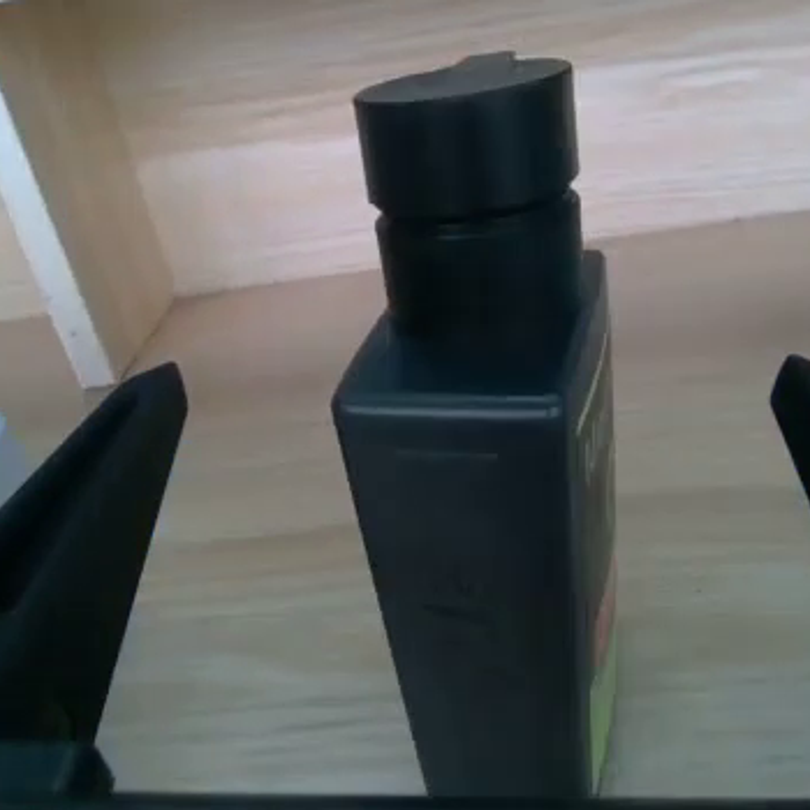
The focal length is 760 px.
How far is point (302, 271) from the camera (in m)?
0.433
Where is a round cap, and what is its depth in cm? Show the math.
Position in the image: (466, 126)
Endpoints: (361, 154), (572, 121)
Apparent size = sqrt((572 - 361)**2 + (154 - 121)**2) = 214 px
True size ~ 2.9 cm
Distance from the camera = focal length * true size / apparent size = 760 * 2.9 / 214 = 10.3 cm
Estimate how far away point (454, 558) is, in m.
0.114
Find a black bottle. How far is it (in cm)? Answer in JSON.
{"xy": [475, 385], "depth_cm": 10.4}
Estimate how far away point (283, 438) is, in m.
0.300
